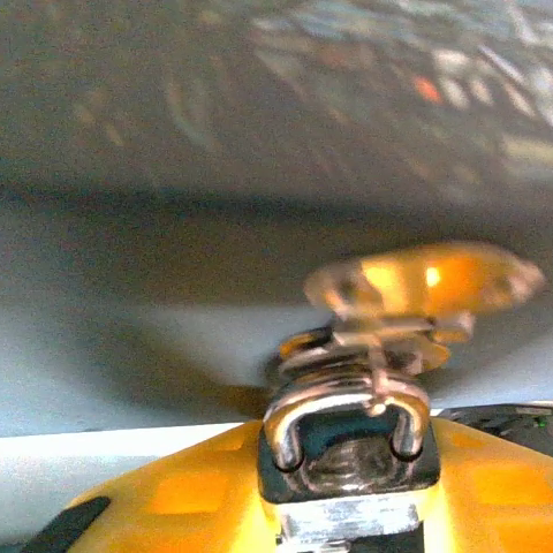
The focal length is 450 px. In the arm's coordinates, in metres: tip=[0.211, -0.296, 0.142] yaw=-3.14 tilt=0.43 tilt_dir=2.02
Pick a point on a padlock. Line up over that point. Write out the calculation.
Padlock: at (347, 445)
Spot straight below the gripper: (275, 113)
Gap right in the image ~ -0.002 m
Gap up in the image ~ 0.023 m (measured in the arm's xy plane; from this camera angle, the point appears below the landing spot)
Image right, in the arm's axes = (cos(yaw), sin(yaw)) = (cos(-3.14), sin(-3.14)) = (-1.000, -0.002)
Image up, in the arm's axes = (-sin(yaw), cos(yaw)) = (0.002, -1.000)
Move = gap right * image right + gap up * image up = -0.002 * (-1.000, -0.002) + 0.023 * (0.002, -1.000) = (0.002, -0.023) m
New position = tip + move = (0.211, -0.296) + (0.002, -0.023) = (0.213, -0.319) m
Distance to move = sqrt(0.002**2 + (-0.023)**2) = 0.023 m
Lined up before moving (within 0.02 m)? 0.023 >= 0.02, so no
